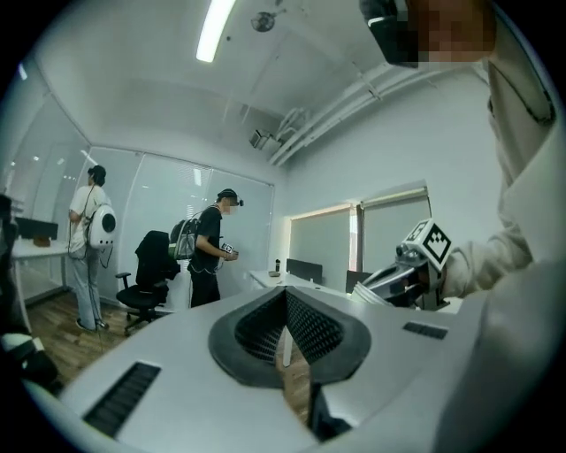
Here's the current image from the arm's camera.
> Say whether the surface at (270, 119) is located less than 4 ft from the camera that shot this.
No
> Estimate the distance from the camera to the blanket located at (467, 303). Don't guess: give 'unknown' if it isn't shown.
unknown
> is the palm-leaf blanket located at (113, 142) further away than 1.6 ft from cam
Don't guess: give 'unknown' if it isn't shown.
unknown
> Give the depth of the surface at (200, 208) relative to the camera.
The camera is 5.7 ft from the surface at (200, 208).
